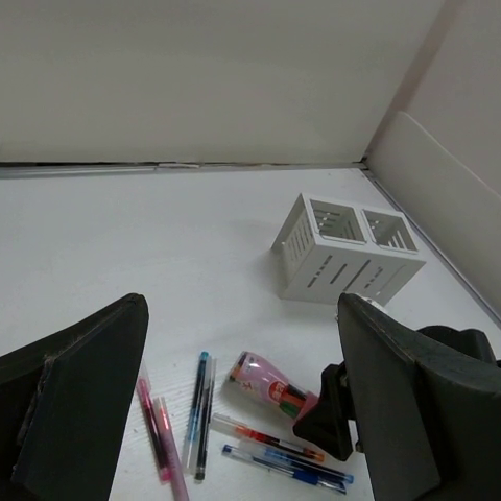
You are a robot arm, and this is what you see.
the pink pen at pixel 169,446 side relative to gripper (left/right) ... Left
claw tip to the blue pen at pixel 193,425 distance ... 14.0 in
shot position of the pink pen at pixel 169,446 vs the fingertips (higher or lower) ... Lower
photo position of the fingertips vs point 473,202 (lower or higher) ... Lower
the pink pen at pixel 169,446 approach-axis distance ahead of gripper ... 1.3 in
